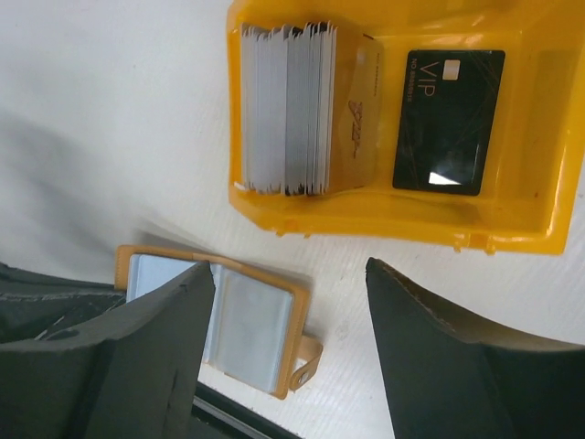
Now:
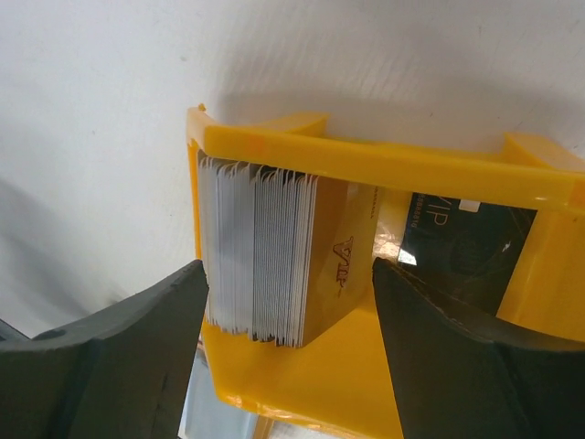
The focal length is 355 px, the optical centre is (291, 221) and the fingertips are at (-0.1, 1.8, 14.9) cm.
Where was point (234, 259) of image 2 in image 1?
[269, 118]
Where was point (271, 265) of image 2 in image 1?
[300, 116]
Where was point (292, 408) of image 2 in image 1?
[326, 222]
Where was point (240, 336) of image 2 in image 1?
[274, 194]
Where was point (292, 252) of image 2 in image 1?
[318, 100]
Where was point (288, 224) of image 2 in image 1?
[314, 73]
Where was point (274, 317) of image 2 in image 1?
[304, 165]
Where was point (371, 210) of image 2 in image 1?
[374, 87]
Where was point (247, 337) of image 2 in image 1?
[280, 192]
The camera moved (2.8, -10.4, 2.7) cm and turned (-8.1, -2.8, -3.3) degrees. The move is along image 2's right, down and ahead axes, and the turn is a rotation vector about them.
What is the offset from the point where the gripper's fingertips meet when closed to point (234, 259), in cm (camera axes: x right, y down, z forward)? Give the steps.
Match in image 1: (269, 118)
Lens distortion: small
Without the rotation = (269, 118) rotated by (8.1, 2.8, 3.3) degrees = (293, 60)
Disparity in y = 60 - 259 = -199 px
Pixels from centre = 60 - 221 = -161 px
Depth = (focal length * move down - pixels from centre * move ahead) / disparity = (355 * (-10.4) - (-161) * 2.7) / (-199) = (-3692 - (-434.7)) / (-199) = -3257.3 / (-199) = 16.4 cm
Right of the camera = (x - centre x) * depth / focal length = (234 - 291) * 16.4 / 355 = -2.6 cm
Down from the camera = (y - centre y) * depth / focal length = (259 - 221) * 16.4 / 355 = 1.8 cm
Offset = (right, down, depth) - fingertips = (-2.6, 1.8, 16.4) - (-0.1, 1.8, 14.9) = (-2.5, 0.0, 1.5) cm
Between the fingers? maybe
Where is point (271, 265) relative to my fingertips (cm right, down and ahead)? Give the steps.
Match in image 1: (300, 116)
Lens distortion: small
Without the rotation = (300, 116) rotated by (8.1, 2.8, 3.3) degrees = (326, 60)
Disparity in y = 60 - 265 = -205 px
Pixels from centre = 60 - 221 = -161 px
Depth = (focal length * move down - pixels from centre * move ahead) / disparity = (355 * (-10.4) - (-161) * 2.7) / (-205) = (-3692 - (-434.7)) / (-205) = -3257.3 / (-205) = 15.9 cm
Right of the camera = (x - centre x) * depth / focal length = (271 - 291) * 15.9 / 355 = -0.9 cm
Down from the camera = (y - centre y) * depth / focal length = (265 - 221) * 15.9 / 355 = 2.0 cm
Offset = (right, down, depth) - fingertips = (-0.9, 2.0, 15.9) - (-0.1, 1.8, 14.9) = (-0.8, 0.2, 1.0) cm
Between the fingers? yes
